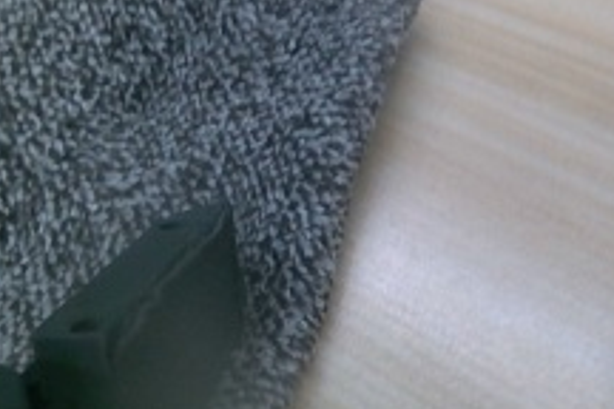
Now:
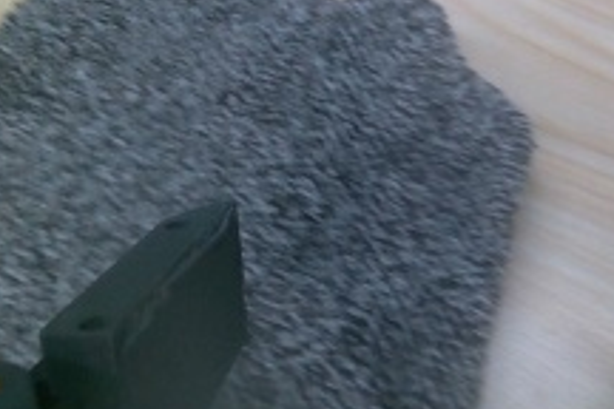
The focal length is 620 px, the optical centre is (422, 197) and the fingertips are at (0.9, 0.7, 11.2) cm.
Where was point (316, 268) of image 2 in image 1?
[159, 109]
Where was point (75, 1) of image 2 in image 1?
out of view
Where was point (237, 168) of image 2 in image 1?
out of view
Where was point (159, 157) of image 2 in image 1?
out of view
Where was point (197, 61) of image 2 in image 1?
out of view
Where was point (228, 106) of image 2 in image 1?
out of view
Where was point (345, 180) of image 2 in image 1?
[193, 11]
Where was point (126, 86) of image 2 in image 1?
out of view
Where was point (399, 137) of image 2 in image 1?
out of view
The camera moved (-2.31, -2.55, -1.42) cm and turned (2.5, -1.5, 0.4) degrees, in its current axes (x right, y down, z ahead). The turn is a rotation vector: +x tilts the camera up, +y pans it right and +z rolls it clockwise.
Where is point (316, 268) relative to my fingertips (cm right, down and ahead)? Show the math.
In image 1: (159, 109)
Lens distortion: small
With the camera's turn undone = (159, 109) rotated by (-2.5, 1.5, -0.4) degrees = (179, 139)
Disparity in x = 179 - 316 = -137 px
Pixels from centre = 179 - 422 = -243 px
Depth = (focal length · move right - pixels from centre · move ahead) / disparity = (620 · (-2.31) - (-243) · (-1.42)) / (-137) = (-1432.2 - 345.06) / (-137) = -1777.26 / (-137) = 13.0 cm
Right of the camera = (x - centre x) · depth / focal length = (316 - 422) · 13.0 / 620 = -2.2 cm
Down from the camera = (y - centre y) · depth / focal length = (268 - 197) · 13.0 / 620 = 1.5 cm
From the fingertips = (right, down, depth) - fingertips = (-2.2, 1.5, 13.0) - (0.9, 0.7, 11.2) = (-3.1, 0.8, 1.8) cm
Between the fingers? maybe
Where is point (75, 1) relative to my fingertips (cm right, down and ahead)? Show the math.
In image 1: out of view, so can't triangulate
Depth by eye ≈ 16.5 cm
Right of the camera = (x - centre x) · depth / focal length = (75 - 422) · 16.5 / 620 = -9.2 cm
Down from the camera = (y - centre y) · depth / focal length = (1 - 197) · 16.5 / 620 = -5.2 cm
From the fingertips = (right, down, depth) - fingertips = (-9.2, -5.2, 16.5) - (0.9, 0.7, 11.2) = (-10.1, -5.9, 5.3) cm
Between the fingers? no
